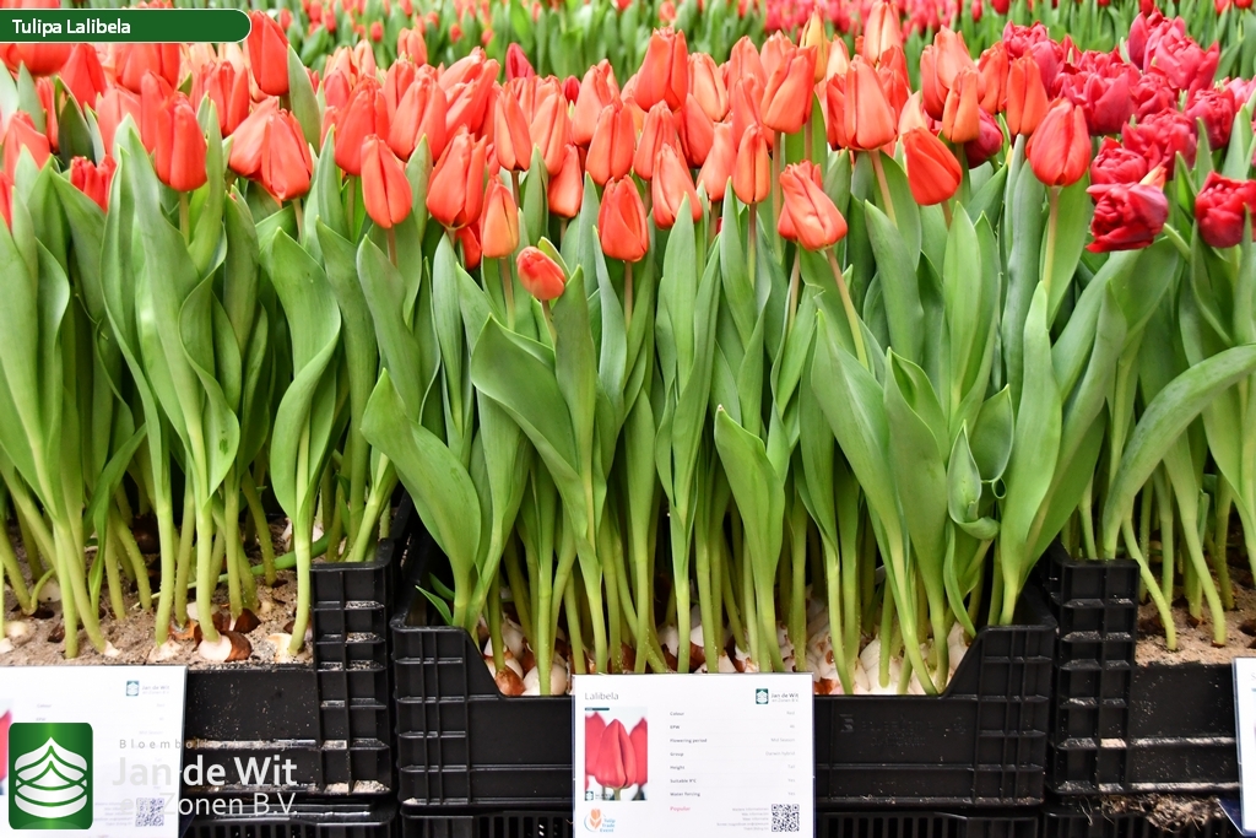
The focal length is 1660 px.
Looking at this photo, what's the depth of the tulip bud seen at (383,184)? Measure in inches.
39.8in.
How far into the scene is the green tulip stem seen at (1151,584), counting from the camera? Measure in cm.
111.4cm.
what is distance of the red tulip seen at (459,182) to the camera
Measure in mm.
1011mm.
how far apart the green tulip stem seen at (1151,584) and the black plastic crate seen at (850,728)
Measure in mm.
230mm.
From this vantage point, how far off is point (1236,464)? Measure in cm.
110.6cm.
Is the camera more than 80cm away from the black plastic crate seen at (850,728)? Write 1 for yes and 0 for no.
1
